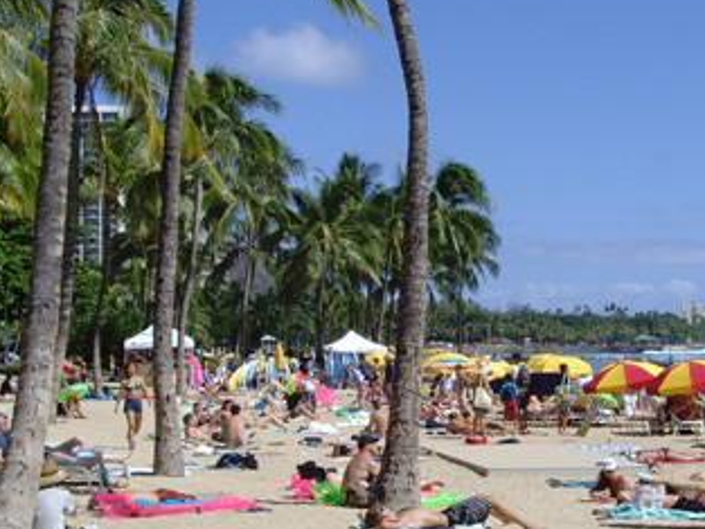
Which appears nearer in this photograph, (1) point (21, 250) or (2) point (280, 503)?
(2) point (280, 503)

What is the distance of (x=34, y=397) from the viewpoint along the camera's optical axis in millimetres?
8199

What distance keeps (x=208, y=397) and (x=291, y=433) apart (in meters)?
8.02

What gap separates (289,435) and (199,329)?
50078mm

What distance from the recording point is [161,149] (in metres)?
17.6

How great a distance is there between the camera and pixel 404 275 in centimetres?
1088

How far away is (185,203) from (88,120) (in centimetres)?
767

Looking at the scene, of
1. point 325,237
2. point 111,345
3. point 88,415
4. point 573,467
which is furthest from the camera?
point 111,345

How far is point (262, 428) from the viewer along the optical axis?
79.7ft

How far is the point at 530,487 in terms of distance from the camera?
46.6 feet

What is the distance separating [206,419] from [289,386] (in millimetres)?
8313

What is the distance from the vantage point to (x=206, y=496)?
12.5 m

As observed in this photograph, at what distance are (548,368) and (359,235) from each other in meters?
20.9

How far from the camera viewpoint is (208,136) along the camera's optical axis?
3233cm

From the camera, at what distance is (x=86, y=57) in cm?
2096

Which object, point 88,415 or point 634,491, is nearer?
point 634,491

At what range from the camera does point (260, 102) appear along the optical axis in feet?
117

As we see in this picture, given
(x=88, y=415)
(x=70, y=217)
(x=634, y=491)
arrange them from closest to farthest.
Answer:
(x=634, y=491)
(x=70, y=217)
(x=88, y=415)

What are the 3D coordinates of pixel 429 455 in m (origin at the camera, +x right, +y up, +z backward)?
(1.26, -3.16, -18.78)

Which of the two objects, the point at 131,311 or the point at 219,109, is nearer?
the point at 219,109

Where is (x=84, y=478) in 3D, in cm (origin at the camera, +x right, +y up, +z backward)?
(-296, -238, -1289)

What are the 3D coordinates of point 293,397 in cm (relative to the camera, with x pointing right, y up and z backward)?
(-139, -318, -2741)

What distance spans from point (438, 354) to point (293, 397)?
37.9 feet
